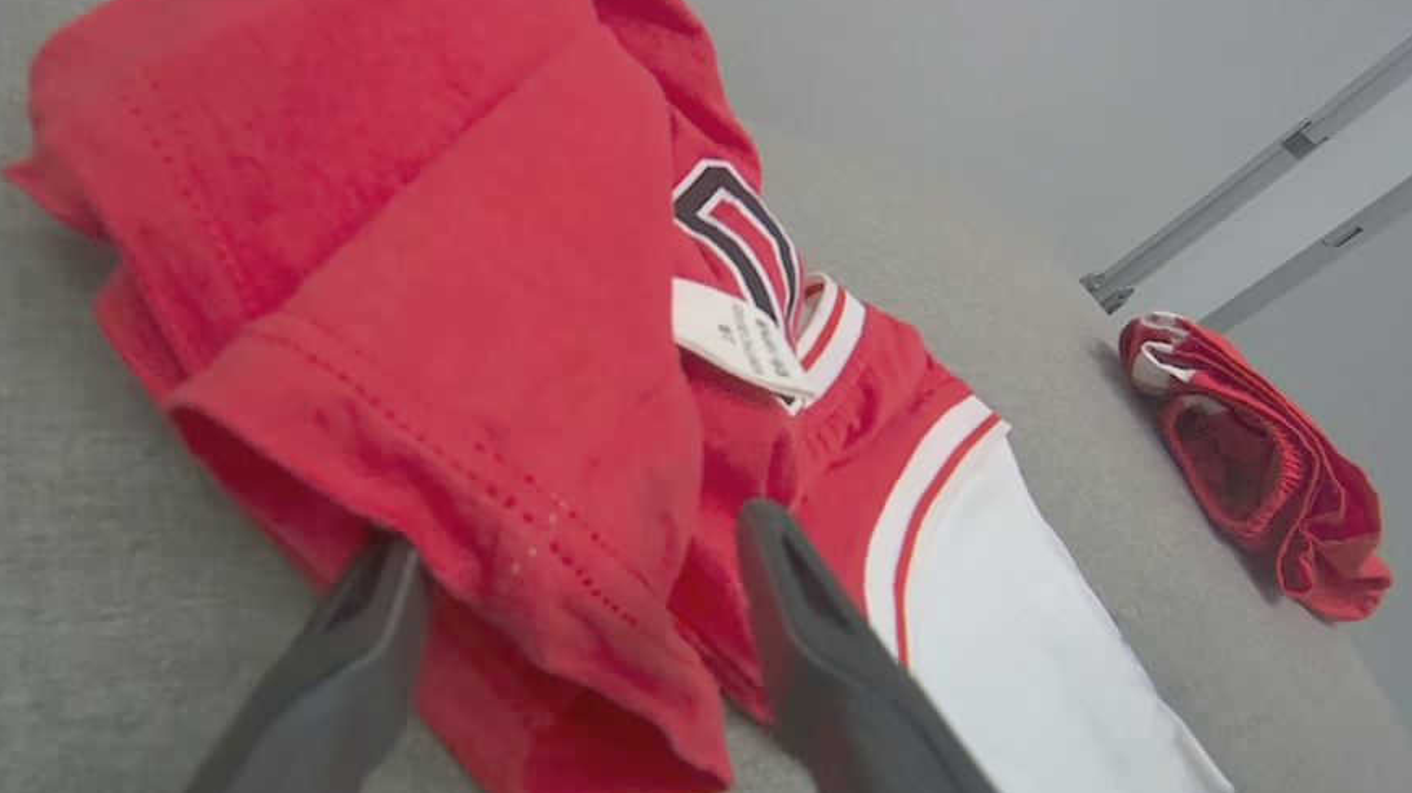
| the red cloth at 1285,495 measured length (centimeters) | 18.1 |
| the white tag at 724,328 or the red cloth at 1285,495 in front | white tag |
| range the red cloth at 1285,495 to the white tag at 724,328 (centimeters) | 34.9 |
